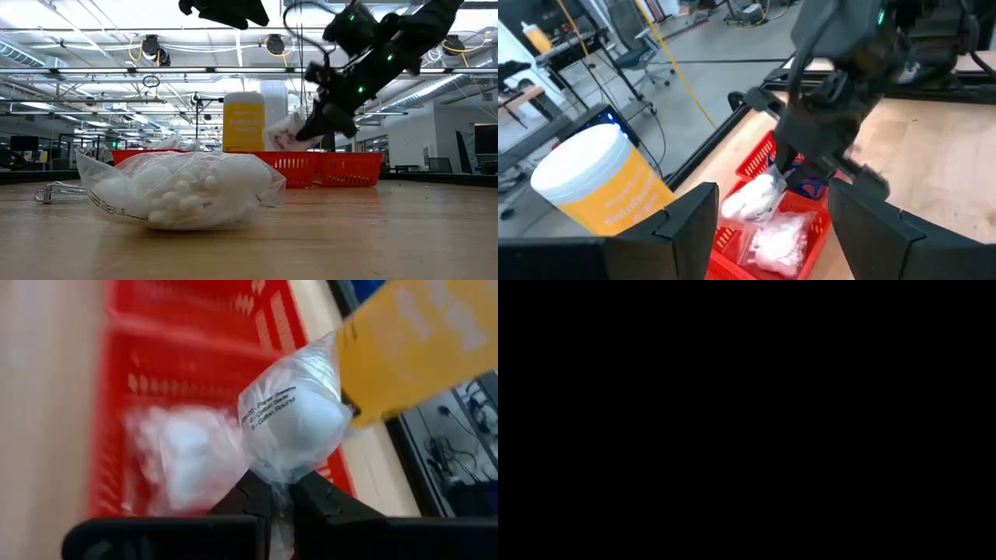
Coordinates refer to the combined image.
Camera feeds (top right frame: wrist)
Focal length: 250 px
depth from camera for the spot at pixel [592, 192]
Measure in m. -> Approx. 0.263 meters.
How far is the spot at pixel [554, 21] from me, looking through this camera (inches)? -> Approx. 101.2 inches.
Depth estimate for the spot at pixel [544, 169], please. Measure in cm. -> Approx. 27.7 centimeters.
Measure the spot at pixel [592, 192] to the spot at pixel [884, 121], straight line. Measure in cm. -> Approx. 46.4 centimeters.
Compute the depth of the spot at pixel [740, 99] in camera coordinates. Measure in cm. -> Approx. 65.1 centimeters.
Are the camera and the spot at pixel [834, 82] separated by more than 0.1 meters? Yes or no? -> Yes.
